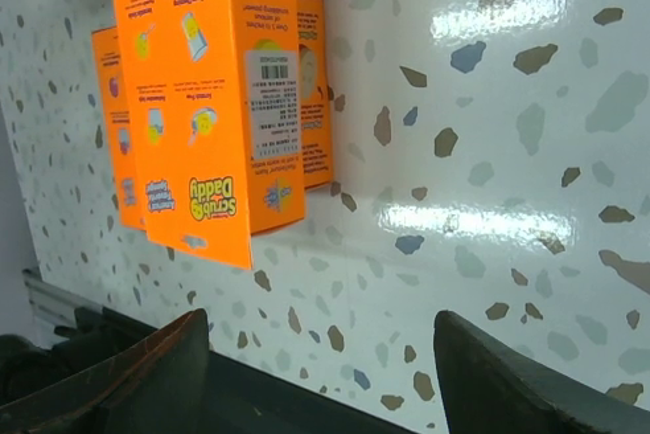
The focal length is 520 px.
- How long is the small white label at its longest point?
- 0.049 m
